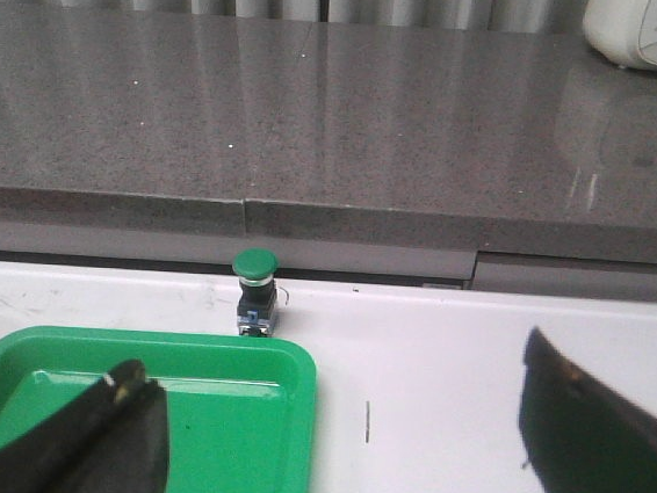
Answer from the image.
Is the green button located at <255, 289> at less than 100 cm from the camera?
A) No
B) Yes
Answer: B
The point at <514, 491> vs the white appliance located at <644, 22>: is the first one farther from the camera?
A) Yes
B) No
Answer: B
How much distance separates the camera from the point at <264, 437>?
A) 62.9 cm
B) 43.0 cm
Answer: B
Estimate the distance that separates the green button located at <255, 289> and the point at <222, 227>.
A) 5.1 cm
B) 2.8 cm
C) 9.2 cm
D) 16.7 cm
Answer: C
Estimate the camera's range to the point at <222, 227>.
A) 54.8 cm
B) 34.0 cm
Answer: A
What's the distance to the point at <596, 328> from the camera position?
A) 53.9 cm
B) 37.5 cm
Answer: A
